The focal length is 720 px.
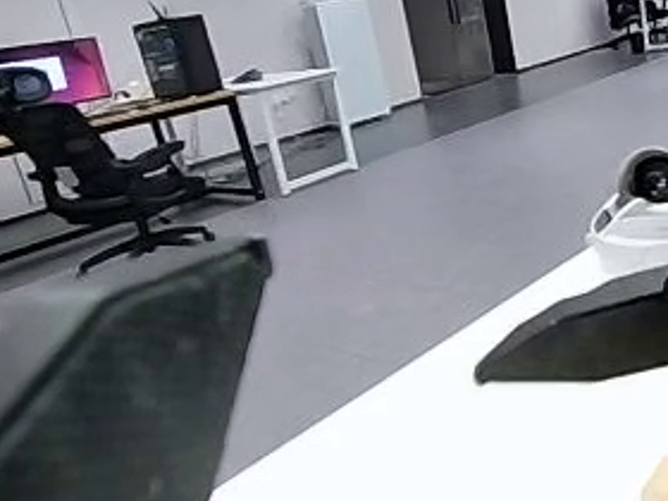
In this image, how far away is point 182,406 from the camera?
0.272 ft

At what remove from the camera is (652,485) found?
0.433 metres

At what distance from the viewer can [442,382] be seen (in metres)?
0.641

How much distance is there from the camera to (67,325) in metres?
0.071

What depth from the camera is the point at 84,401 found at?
7.0cm

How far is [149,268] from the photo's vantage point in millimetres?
82

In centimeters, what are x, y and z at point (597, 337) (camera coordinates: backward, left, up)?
(-17.8, -6.8, -2.3)

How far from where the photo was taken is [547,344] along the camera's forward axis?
0.595 feet

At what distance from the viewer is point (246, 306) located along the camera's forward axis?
0.096 metres

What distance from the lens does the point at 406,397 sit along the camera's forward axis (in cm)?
63.3

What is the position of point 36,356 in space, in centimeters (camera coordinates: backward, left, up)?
(-6.9, 2.4, -0.9)
